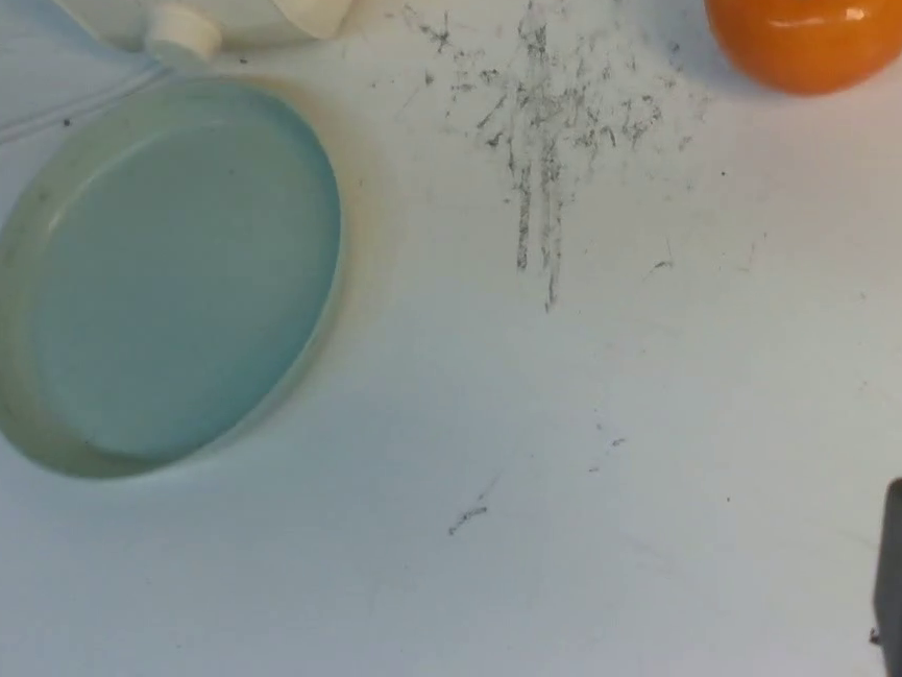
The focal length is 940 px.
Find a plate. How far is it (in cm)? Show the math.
Pixel: (165, 261)
Endpoints: (80, 475), (243, 84)
Span in pixels = sqrt((243 - 80)**2 + (475 - 84)**2) = 424 px
True span ~ 18.9 cm
Distance = focal length * true span / span in pixels = 940 * 18.9 / 424 = 41.9 cm
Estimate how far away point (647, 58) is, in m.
0.400
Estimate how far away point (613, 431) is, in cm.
34.6
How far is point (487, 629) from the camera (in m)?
0.333
